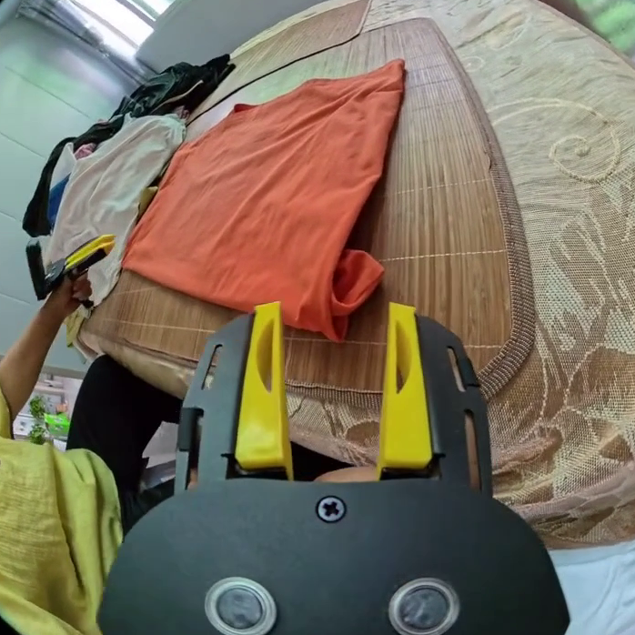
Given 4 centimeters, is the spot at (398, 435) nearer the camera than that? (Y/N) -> N
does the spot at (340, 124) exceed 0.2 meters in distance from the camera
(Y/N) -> Y
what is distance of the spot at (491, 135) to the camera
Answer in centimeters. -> 17.5 centimeters
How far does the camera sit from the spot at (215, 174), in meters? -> 0.401 meters
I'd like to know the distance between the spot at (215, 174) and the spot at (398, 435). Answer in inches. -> 19.3 inches
